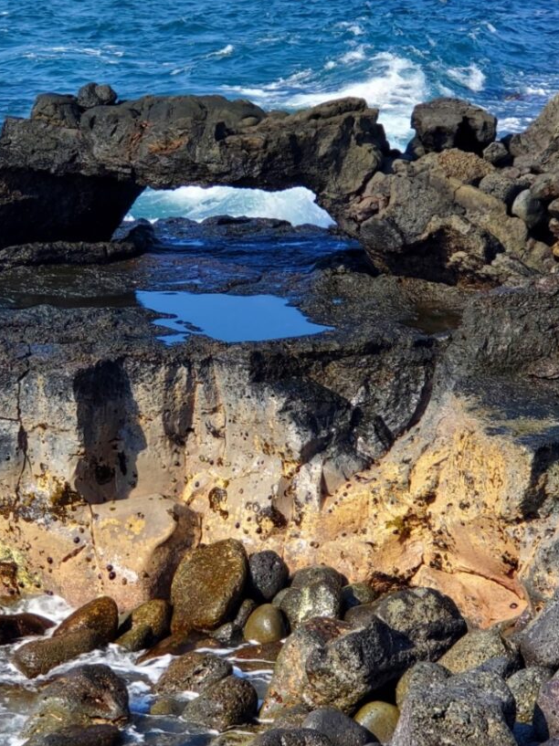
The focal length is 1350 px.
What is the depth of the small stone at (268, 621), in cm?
952.3
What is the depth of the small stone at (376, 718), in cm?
814.1
